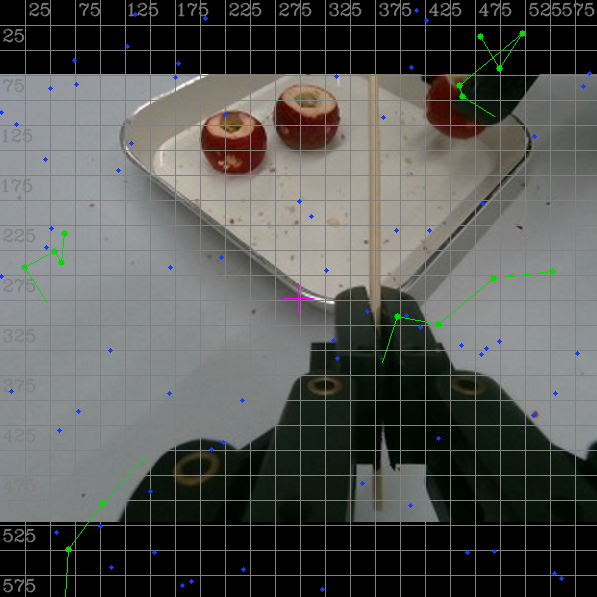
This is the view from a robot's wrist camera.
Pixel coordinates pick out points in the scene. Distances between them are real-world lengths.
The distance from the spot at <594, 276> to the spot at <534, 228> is 0.03 m.
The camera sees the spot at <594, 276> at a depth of 0.16 m.
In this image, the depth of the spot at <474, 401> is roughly 0.06 m.
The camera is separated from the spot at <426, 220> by 0.18 m.
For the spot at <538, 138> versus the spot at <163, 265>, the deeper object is the spot at <538, 138>.
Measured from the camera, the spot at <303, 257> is 0.17 m away.
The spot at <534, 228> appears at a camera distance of 0.18 m.
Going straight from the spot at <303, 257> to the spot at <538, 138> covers 0.16 m.
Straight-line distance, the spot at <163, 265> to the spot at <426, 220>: 0.11 m.
